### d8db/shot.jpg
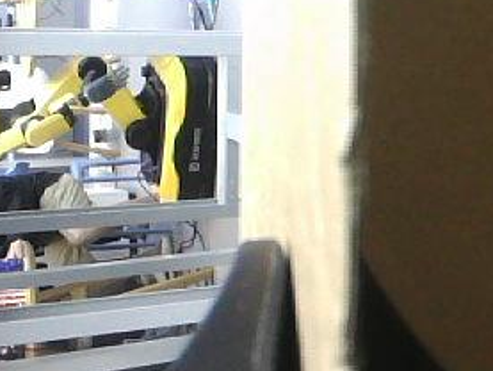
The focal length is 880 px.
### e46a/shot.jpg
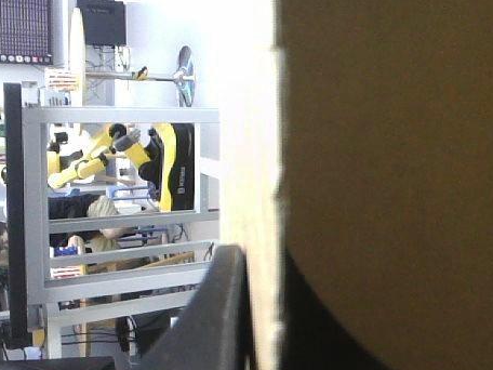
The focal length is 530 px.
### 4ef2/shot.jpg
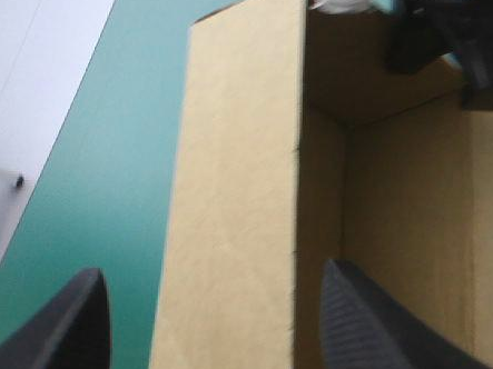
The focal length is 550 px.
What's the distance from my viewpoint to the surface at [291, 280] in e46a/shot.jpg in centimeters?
10 centimeters

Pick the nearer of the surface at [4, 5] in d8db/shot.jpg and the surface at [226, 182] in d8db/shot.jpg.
the surface at [226, 182] in d8db/shot.jpg

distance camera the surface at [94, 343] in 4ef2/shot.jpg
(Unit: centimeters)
11 centimeters

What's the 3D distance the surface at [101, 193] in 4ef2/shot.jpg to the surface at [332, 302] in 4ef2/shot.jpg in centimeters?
53 centimeters

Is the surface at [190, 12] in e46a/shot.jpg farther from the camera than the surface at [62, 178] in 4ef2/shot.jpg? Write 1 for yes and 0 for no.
1

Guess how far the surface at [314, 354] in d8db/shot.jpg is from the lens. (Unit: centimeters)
10 centimeters

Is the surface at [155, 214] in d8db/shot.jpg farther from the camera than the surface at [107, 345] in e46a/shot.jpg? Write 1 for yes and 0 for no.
1

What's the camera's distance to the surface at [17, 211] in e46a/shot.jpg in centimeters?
169 centimeters

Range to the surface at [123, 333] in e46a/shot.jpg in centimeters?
255 centimeters

